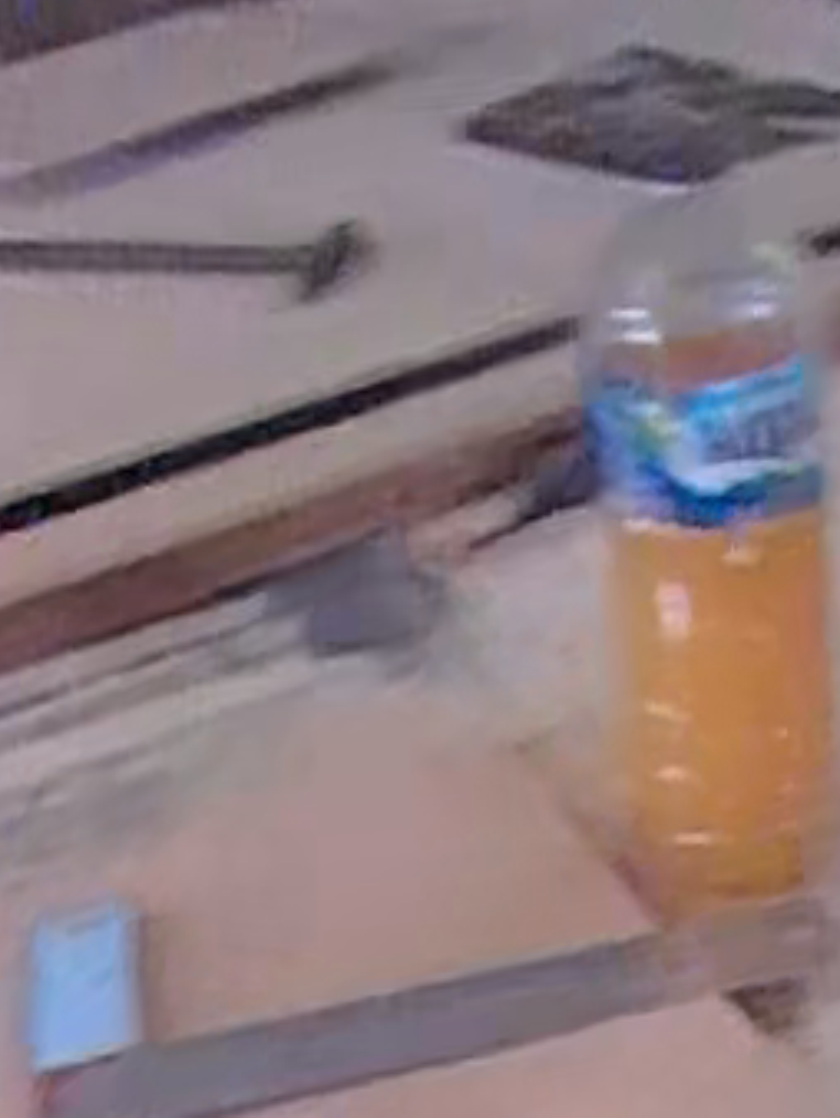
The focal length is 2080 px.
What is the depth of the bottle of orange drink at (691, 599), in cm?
77.6
